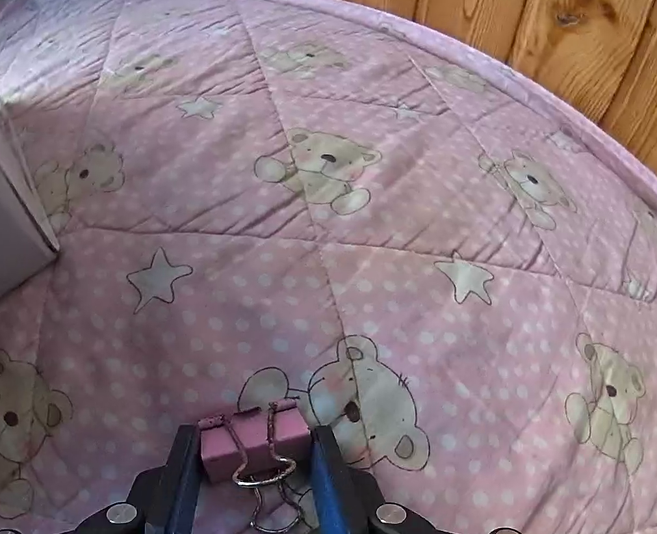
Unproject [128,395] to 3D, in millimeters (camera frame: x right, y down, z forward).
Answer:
(-66, 42, 117)

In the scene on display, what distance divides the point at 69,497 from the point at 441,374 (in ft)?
0.45

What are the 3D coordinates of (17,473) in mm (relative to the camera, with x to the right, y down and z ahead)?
(-105, 68, 93)

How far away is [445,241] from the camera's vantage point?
0.18m

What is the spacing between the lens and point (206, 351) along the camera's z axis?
131 millimetres

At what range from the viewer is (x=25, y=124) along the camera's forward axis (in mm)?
212

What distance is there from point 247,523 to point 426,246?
0.13 m

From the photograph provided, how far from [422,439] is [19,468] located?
14.1cm

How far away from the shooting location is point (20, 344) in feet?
0.40

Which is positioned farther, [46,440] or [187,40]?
[187,40]

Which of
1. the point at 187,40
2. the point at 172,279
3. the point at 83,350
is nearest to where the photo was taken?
the point at 83,350

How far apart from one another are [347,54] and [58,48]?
0.28 m

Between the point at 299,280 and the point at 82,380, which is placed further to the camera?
the point at 299,280

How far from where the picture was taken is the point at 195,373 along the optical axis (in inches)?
4.95

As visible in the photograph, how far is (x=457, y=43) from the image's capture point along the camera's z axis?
300mm

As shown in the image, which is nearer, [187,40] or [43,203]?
[43,203]

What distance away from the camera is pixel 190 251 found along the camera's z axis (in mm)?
156

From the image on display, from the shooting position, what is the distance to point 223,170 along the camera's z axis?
188 mm

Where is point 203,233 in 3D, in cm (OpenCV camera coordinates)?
(-5.2, -1.5, 16.2)

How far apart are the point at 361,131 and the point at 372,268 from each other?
0.322ft

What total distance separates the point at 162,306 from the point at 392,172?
0.423ft

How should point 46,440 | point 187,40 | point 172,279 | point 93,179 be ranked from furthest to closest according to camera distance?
point 187,40 > point 93,179 > point 172,279 > point 46,440

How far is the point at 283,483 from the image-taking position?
10.8 cm
